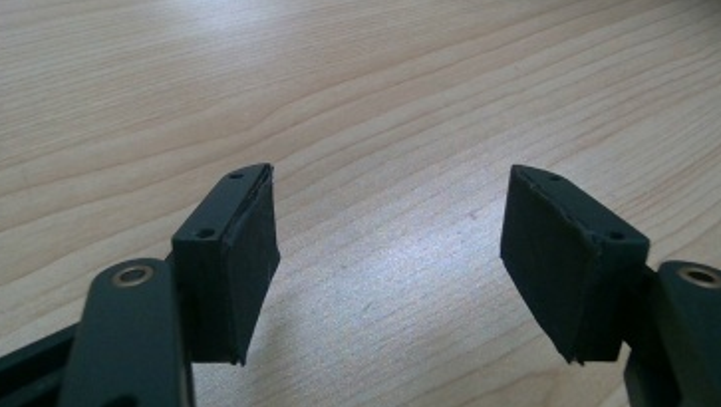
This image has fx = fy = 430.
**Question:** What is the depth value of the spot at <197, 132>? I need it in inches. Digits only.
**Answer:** 6.3

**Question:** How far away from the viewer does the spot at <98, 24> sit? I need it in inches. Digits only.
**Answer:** 7.3

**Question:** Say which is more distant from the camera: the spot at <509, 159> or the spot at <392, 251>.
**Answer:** spot at <509, 159>

